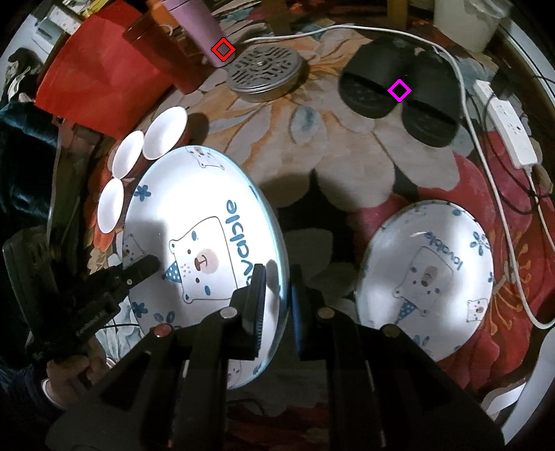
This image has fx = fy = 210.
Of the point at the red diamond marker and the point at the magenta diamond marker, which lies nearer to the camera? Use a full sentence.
The point at the red diamond marker and the point at the magenta diamond marker differ in depth, and the closer of them is the point at the magenta diamond marker.
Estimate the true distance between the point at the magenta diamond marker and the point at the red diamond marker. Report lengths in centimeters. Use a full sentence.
The point at the magenta diamond marker and the point at the red diamond marker sit about 35.5cm from each other.
